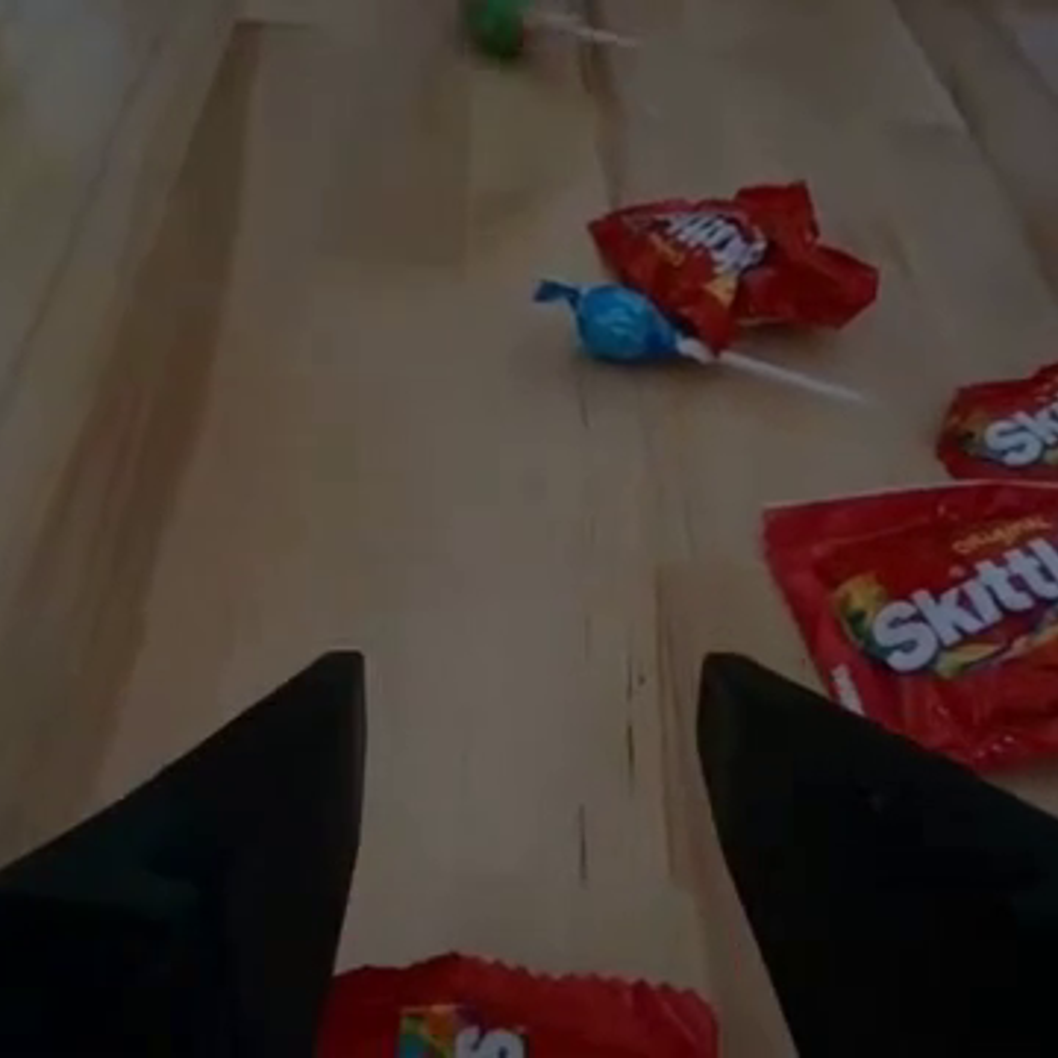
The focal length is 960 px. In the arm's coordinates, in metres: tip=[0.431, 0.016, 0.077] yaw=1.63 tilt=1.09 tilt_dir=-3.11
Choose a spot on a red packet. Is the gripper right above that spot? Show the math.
Red packet: pixel (498, 1009)
Going straight down, the gripper lands at: (498, 937)
Error right in the image ≈ -0.001 m
Error up in the image ≈ -0.014 m
Image right, in the arm's axes = (cos(yaw), sin(yaw)) = (cos(1.63), sin(1.63)) = (-0.059, 0.998)
Image up, in the arm's axes = (-sin(yaw), cos(yaw)) = (-0.998, -0.059)
Move = error right × image right + error up × image up = -0.001 × (-0.059, 0.998) + (-0.014) × (-0.998, -0.059) = (0.014, 0.000) m
Goal = tip + move = (0.431, 0.016) + (0.014, 0.000) = (0.445, 0.016) m
Distance to move = √(0.014² + 0.000²) = 0.014 m
Lined up (within 0.02 m)? 0.014 < 0.02, so yes
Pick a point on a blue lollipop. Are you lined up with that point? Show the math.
Blue lollipop: pixel (624, 324)
Going straight down, the gripper lands at: (498, 937)
Error right in the image ≈ 0.036 m
Error up in the image ≈ 0.149 m
Image right, in the arm's axes = (cos(yaw), sin(yaw)) = (cos(1.63), sin(1.63)) = (-0.059, 0.998)
Image up, in the arm's axes = (-sin(yaw), cos(yaw)) = (-0.998, -0.059)
Move = error right × image right + error up × image up = 0.036 × (-0.059, 0.998) + 0.149 × (-0.998, -0.059) = (-0.151, 0.027) m
Goal = tip + move = (0.431, 0.016) + (-0.151, 0.027) = (0.280, 0.043) m
Distance to move = √((-0.151)² + 0.027²) = 0.153 m
Lined up (within 0.02 m)? 0.153 ≥ 0.02, so no
